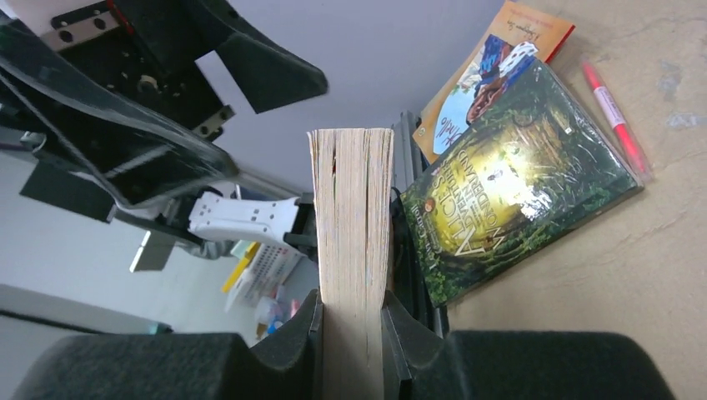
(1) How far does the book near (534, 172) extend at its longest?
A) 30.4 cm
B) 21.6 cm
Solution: B)
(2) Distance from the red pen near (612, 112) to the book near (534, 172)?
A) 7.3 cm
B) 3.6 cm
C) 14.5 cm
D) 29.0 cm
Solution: A)
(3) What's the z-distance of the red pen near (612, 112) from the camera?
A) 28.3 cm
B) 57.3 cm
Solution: A)
